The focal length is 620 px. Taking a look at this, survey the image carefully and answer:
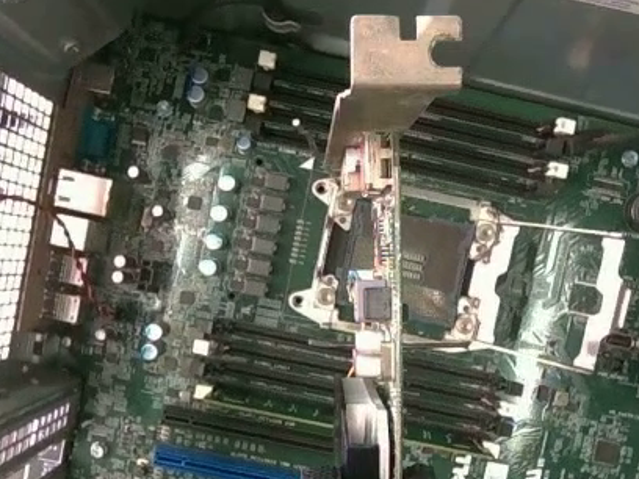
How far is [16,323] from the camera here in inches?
10.50

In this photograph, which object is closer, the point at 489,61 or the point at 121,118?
the point at 489,61

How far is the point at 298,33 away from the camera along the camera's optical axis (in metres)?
0.30

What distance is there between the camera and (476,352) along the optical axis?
0.30 m

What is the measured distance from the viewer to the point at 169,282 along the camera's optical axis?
0.30 meters

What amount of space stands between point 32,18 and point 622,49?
21.0 cm

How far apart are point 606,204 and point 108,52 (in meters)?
0.25

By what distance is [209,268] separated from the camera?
29.8 centimetres

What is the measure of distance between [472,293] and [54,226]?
0.19m

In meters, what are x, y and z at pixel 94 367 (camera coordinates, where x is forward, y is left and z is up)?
(0.302, 0.111, -0.063)

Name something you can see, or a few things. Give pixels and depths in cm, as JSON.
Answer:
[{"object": "gpu", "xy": [378, 307], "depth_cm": 15.5}, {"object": "processor socket", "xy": [433, 268], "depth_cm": 30.0}]

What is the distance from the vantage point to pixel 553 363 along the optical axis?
0.974 ft

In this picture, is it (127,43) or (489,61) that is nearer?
(489,61)

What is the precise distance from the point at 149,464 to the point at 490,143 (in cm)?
23.1

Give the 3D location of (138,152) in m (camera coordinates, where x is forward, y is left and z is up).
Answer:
(0.307, 0.087, 0.042)

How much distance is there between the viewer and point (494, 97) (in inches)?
11.95

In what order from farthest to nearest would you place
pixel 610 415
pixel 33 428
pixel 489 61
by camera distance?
1. pixel 610 415
2. pixel 489 61
3. pixel 33 428

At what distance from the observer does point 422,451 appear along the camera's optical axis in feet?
0.98
